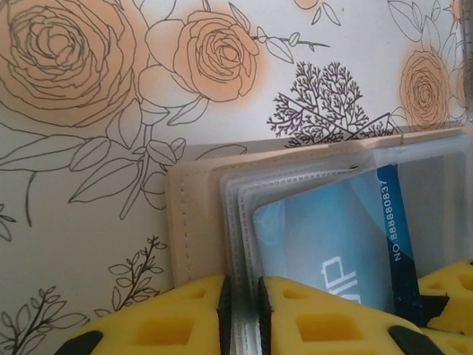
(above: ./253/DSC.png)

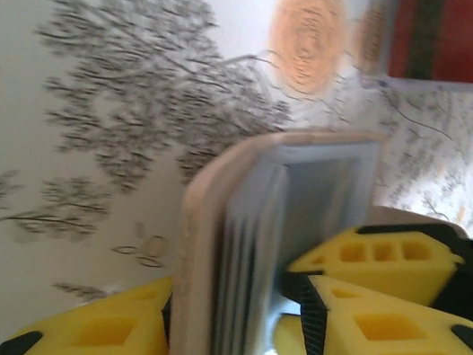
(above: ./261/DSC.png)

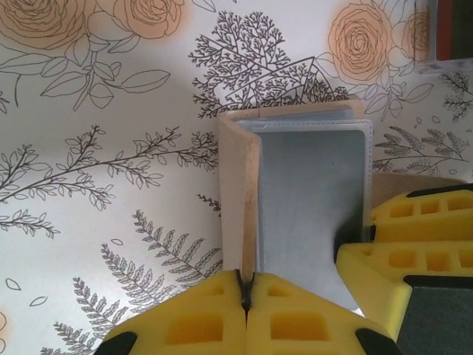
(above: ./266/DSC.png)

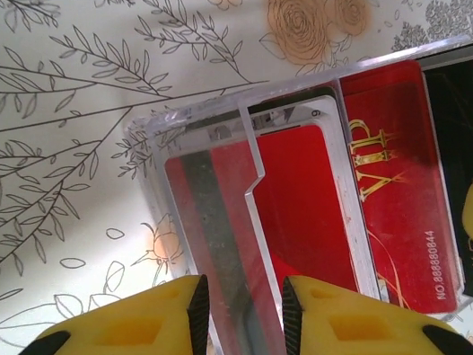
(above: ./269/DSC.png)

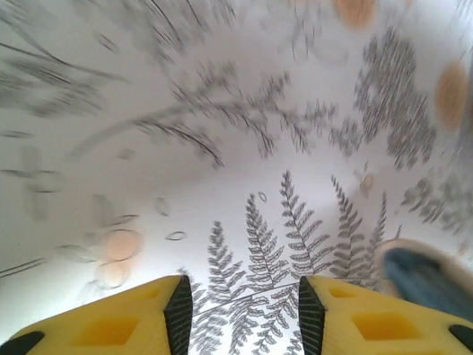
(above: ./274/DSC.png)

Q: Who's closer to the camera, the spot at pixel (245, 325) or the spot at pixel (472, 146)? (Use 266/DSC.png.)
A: The spot at pixel (245, 325)
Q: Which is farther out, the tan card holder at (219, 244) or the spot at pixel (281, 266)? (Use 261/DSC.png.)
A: The spot at pixel (281, 266)
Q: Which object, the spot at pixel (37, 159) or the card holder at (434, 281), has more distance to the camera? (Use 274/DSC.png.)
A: The card holder at (434, 281)
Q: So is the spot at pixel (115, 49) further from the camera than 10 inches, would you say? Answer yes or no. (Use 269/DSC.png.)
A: No
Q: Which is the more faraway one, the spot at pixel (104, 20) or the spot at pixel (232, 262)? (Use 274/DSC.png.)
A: The spot at pixel (232, 262)
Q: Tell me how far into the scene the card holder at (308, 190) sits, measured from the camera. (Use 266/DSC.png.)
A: 6.0 inches
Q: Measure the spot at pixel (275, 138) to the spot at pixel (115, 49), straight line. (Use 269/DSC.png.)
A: 2.6 inches
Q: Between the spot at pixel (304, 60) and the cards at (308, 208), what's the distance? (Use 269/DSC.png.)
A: 3.7 inches
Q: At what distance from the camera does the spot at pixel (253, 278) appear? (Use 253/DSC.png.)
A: 3.7 inches
